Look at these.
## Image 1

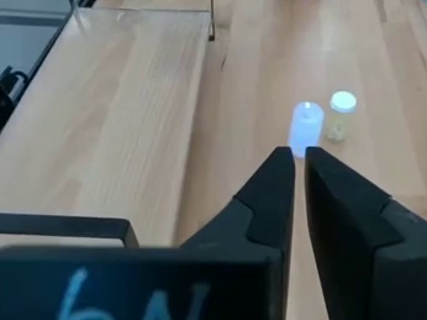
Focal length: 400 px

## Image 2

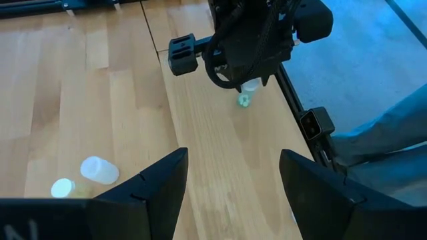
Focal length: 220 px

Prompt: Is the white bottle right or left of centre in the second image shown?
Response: left

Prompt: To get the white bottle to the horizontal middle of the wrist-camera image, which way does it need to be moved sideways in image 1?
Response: left

